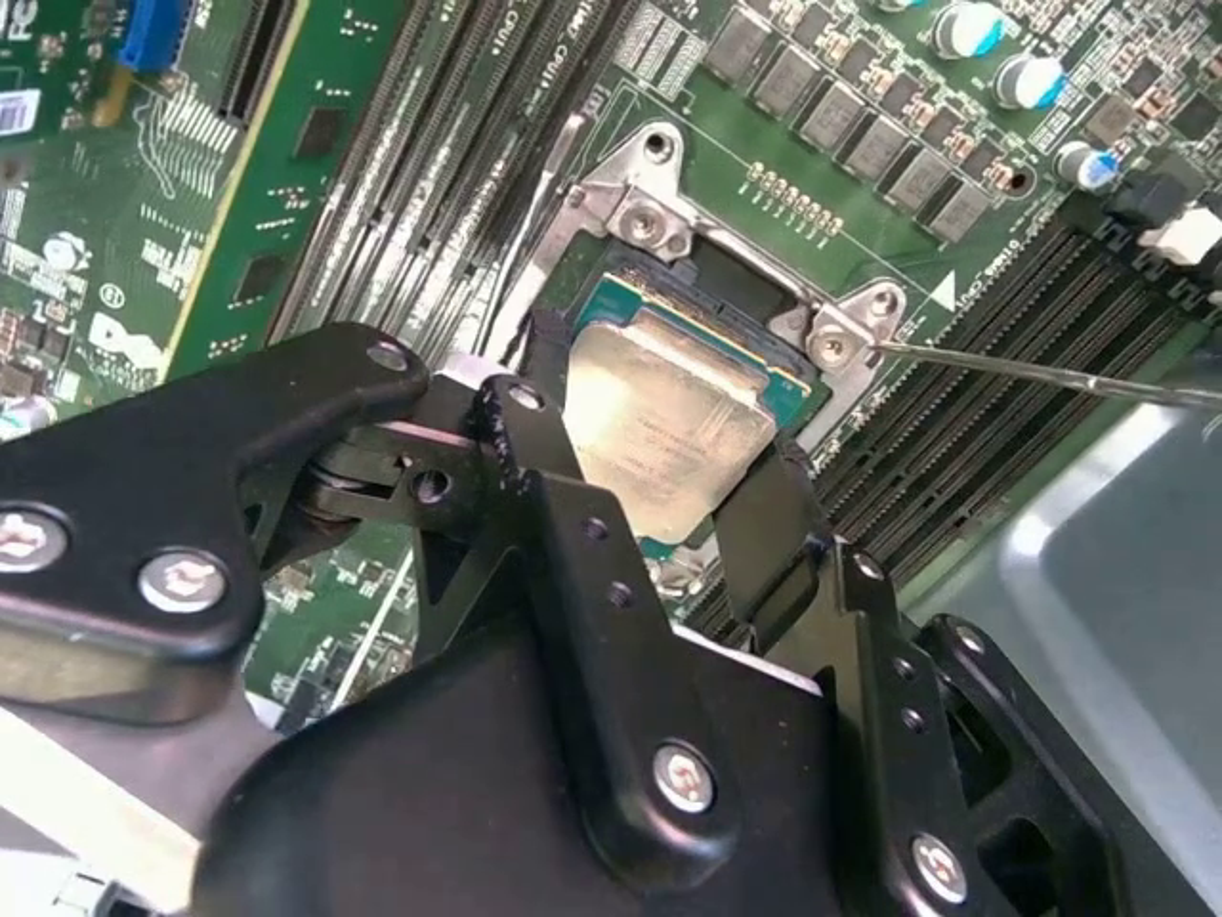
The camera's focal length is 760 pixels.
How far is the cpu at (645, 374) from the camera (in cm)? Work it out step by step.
Actual span ≈ 4.6 cm
Edge pixels: (575, 304), (743, 473)
Apparent span = √((743 - 575)² + (473 - 304)²) = 238 px
Depth = focal length · actual span / apparent span = 760 · 4.6 / 238 = 14.7 cm
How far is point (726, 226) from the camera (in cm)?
14.9
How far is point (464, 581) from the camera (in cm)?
9.9
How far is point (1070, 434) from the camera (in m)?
0.170
